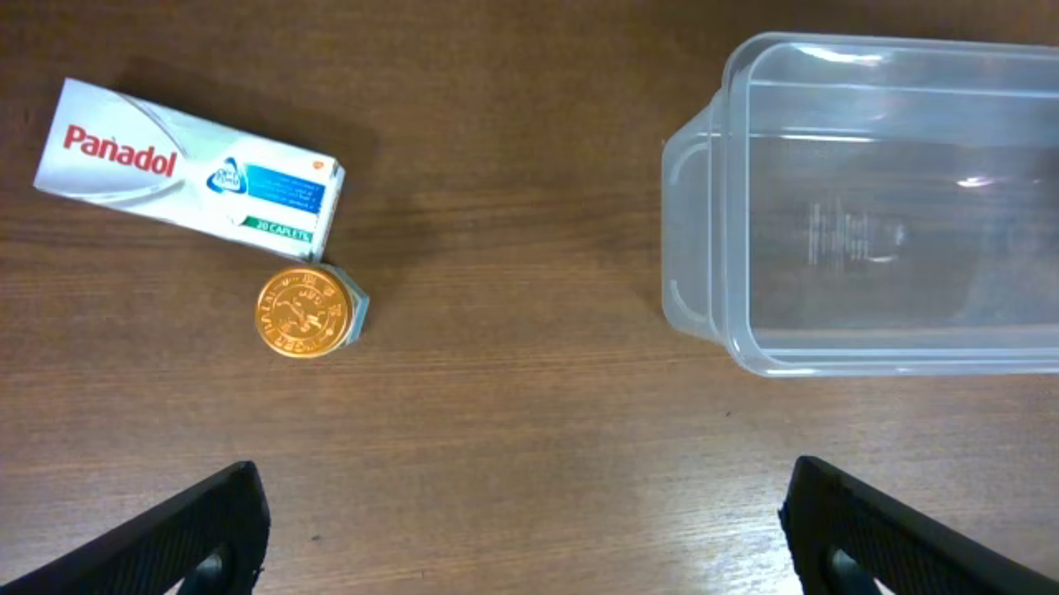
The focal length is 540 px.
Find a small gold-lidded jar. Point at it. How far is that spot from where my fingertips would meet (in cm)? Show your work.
Where the fingertips would meet: pixel (526, 489), depth ~ 9.5 cm
Small gold-lidded jar: pixel (310, 311), depth ~ 22.6 cm
Ahead = object depth - fingertip depth = 22.6 - 9.5 = 13.1 cm
Right of the fingertips ~ -9.2 cm
Down from the fingertips ~ -2.8 cm
Distance = sqrt(ahead**2 + right**2 + down**2) = sqrt(13.1**2 + (-9.2)**2 + (-2.8)**2) = 16.3 cm
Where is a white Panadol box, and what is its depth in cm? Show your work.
Location: (141, 159)
Edges: (176, 223), (207, 120)
Size in pixels = sqrt((207 - 176)**2 + (223 - 120)**2) = 108 px
Physical size ~ 4.9 cm
Depth = focal length * physical size / size in pixels = 540 * 4.9 / 108 = 24.5 cm
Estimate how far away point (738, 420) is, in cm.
31.0
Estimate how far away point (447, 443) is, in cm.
28.7
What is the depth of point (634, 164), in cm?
30.0
